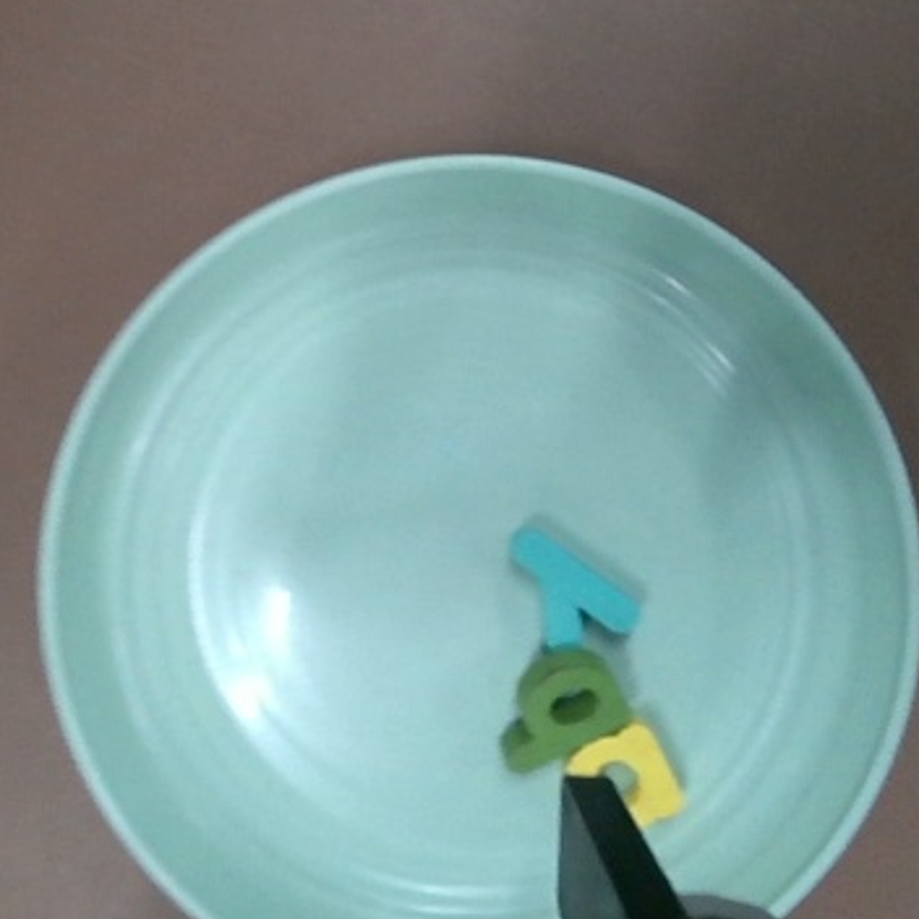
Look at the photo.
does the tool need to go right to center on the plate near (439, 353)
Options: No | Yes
Yes
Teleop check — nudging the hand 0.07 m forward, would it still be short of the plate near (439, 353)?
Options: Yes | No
Yes
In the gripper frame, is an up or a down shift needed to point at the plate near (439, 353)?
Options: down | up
up
